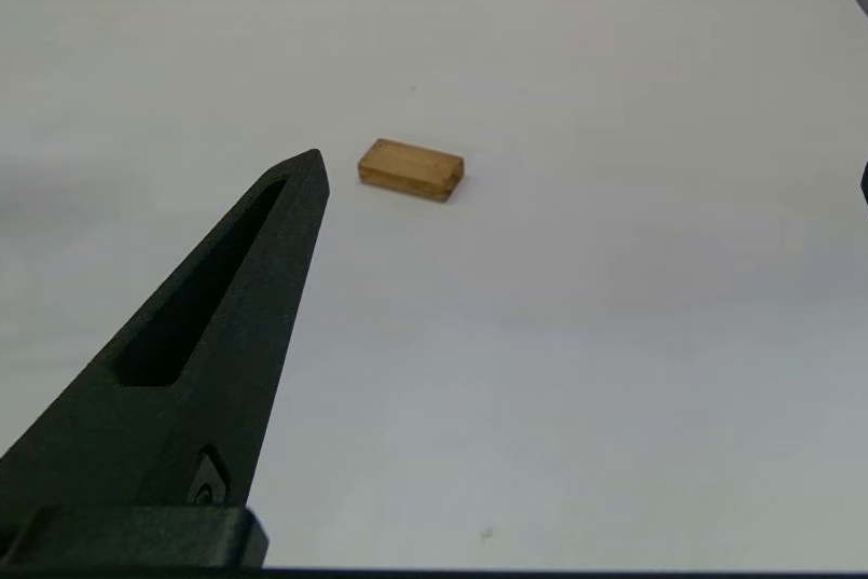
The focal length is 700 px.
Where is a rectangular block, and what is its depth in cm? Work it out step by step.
Pixel: (410, 167)
Edge pixels: (361, 158), (460, 182)
Size in pixels = sqrt((460 - 361)^2 + (182 - 158)^2) = 102 px
Real size: about 6.0 cm
Distance from the camera = focal length * real size / size in pixels = 700 * 6.0 / 102 = 41.2 cm
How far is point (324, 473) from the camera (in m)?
0.27
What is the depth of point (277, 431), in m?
0.29
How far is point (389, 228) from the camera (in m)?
0.39
